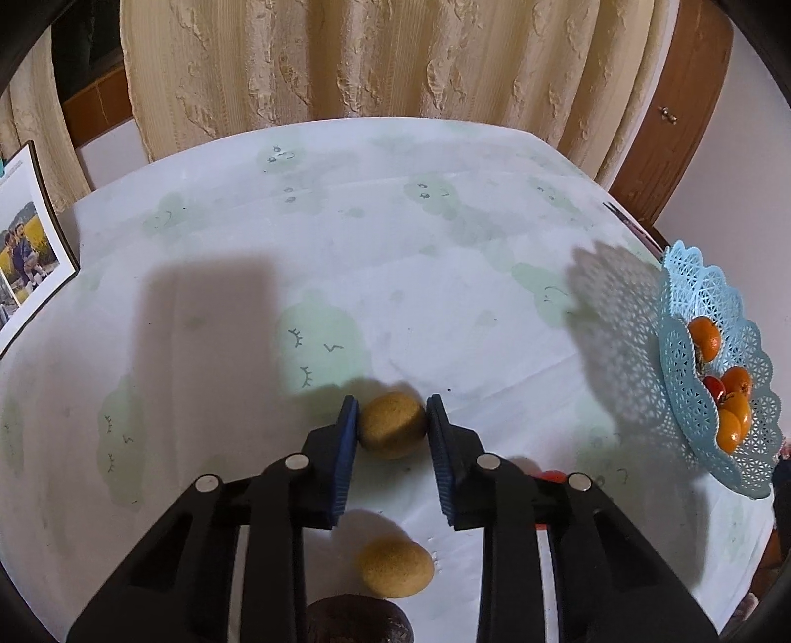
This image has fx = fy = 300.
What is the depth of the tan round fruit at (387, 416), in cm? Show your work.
Actual span ≈ 2.5 cm
Endpoints: (378, 396), (406, 453)
Span in the image = √((406 - 378)² + (453 - 396)²) = 64 px
Depth = focal length × actual span / span in the image = 300 × 2.5 / 64 = 11.7 cm
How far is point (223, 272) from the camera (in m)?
0.164
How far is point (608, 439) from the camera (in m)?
0.127
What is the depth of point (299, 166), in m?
0.234
